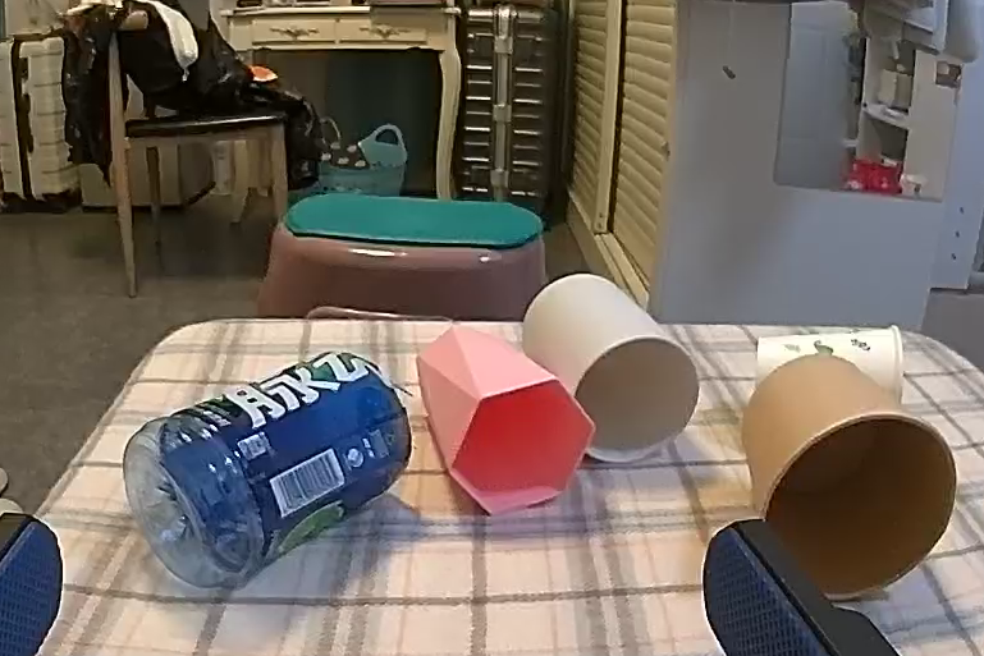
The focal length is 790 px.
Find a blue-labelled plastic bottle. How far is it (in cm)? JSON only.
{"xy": [270, 466], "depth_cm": 28.9}
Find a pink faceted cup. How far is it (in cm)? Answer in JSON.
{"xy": [500, 437], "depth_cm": 33.4}
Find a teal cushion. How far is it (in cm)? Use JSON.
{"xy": [412, 223], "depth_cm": 92.8}
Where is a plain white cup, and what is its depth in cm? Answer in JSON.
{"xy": [613, 367], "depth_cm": 36.3}
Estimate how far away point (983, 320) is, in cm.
134.4
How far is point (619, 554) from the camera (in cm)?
31.6
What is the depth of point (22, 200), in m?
2.724
